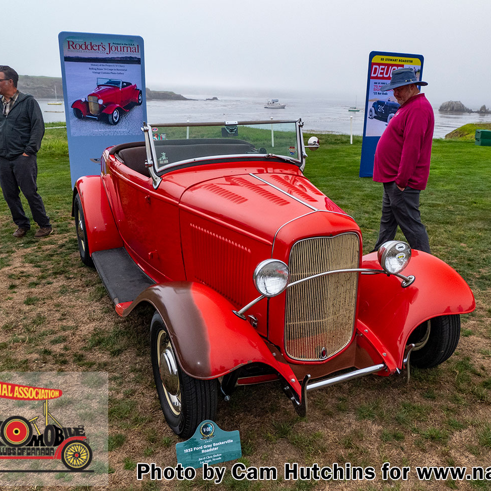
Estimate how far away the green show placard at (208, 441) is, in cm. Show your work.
Edges: (175, 444), (240, 444)
True size ≈ 34.5 cm
Size in the image = 240 - 175 = 65 px
Focal length ≈ 430 px
Depth = focal length * true size / size in the image = 430 * 34.5 / 65 = 228.2 cm
